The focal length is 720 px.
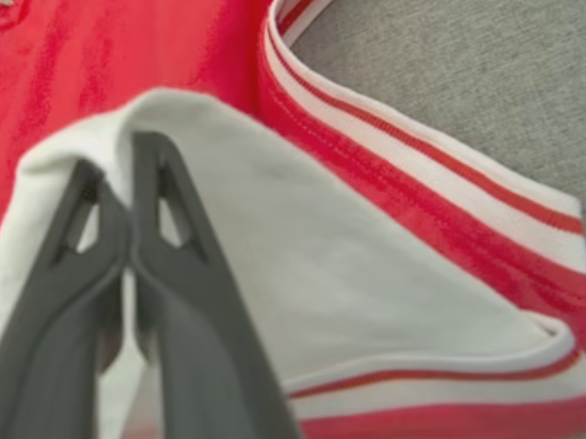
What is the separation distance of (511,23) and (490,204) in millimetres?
49

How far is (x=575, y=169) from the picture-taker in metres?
0.186

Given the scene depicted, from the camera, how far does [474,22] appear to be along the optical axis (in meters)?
0.205

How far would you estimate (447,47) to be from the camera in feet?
0.681

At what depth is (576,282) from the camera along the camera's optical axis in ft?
0.586

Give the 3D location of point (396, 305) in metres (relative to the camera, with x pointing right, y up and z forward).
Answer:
(0.017, -0.015, 0.143)

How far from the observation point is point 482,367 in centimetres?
15.2

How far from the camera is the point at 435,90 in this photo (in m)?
0.206

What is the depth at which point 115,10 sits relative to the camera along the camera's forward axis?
0.890 feet

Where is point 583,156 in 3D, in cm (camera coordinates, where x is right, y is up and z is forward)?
(6.5, 1.6, 18.6)

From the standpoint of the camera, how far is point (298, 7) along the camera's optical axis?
8.78 inches

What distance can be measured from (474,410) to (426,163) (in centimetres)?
6.2

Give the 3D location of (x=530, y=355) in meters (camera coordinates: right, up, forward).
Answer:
(0.041, -0.024, 0.151)

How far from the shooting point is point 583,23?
0.626 feet
